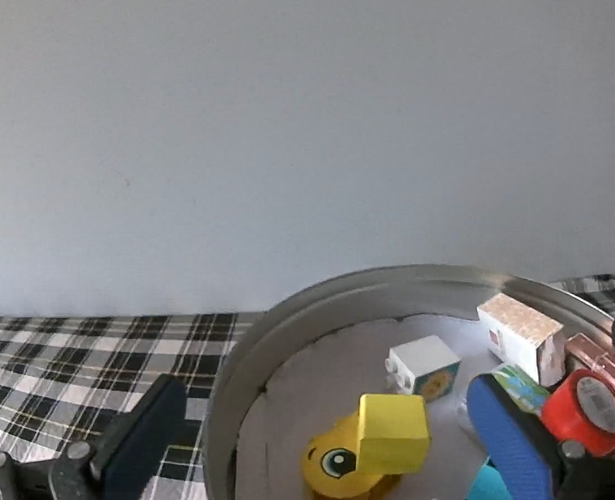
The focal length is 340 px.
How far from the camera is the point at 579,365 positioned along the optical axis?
0.520 feet

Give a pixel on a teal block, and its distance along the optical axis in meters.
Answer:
(493, 495), 0.104 meters

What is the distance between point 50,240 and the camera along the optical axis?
0.30m

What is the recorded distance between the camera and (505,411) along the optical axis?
0.07 meters

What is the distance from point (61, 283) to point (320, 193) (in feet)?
1.00

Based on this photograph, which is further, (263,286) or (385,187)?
(263,286)

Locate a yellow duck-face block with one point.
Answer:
[363,456]

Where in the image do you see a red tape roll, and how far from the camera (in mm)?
(587, 414), 110 mm

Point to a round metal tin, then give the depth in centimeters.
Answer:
(246, 345), 17.9 centimeters

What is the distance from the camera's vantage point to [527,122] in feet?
0.88

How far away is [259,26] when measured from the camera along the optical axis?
238 mm

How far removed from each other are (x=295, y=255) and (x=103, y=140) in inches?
8.62

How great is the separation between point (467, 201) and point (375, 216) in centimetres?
9.3

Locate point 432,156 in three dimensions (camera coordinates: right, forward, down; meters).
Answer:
(0.110, 0.282, -0.086)

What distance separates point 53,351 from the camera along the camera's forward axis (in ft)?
0.87

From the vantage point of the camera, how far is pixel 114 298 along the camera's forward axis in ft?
1.06

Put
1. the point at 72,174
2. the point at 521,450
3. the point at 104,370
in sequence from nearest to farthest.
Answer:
the point at 521,450 → the point at 104,370 → the point at 72,174

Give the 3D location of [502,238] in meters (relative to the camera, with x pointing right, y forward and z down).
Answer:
(0.202, 0.313, -0.016)

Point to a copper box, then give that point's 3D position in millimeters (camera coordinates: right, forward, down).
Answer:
(607, 364), at (186, 140, 67)

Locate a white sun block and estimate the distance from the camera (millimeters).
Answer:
(423, 364), 192 millimeters

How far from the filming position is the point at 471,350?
9.32 inches

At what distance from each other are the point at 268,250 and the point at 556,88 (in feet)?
1.12

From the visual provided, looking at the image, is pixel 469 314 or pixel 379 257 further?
pixel 379 257
